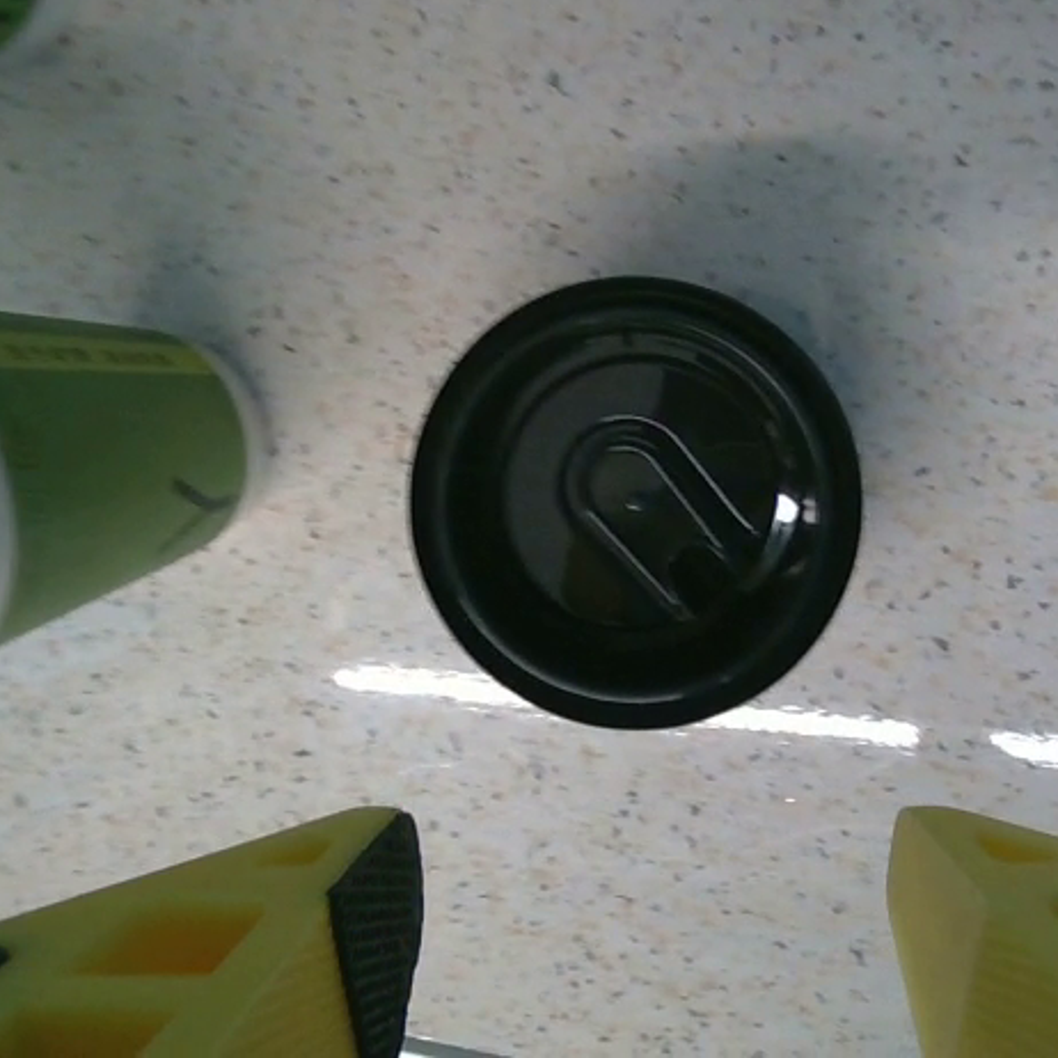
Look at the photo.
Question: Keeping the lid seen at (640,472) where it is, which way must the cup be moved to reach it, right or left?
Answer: right

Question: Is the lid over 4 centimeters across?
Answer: Yes.

